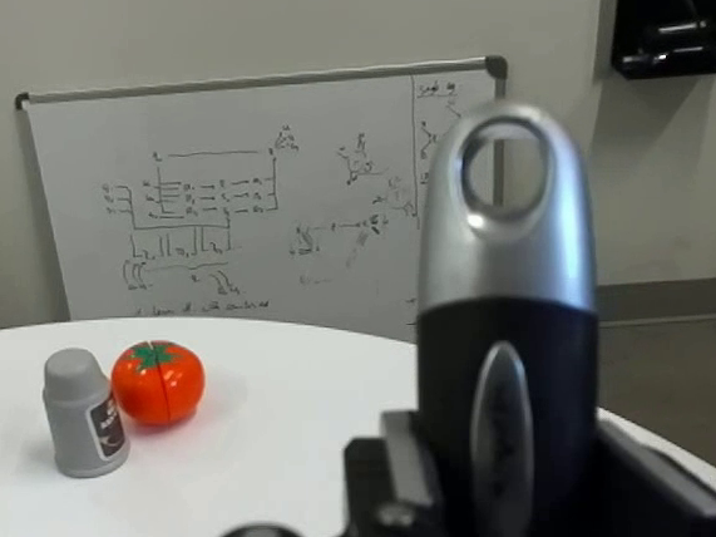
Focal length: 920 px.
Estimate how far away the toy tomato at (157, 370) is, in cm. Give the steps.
True span ≈ 5.4 cm
Edge pixels: (157, 340), (157, 424)
Apparent span = 424 − 340 = 84 px
Depth = focal length × true span / apparent span = 920 × 5.4 / 84 = 59.1 cm
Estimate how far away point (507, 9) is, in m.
1.812
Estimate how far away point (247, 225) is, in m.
2.037
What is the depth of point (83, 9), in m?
1.744
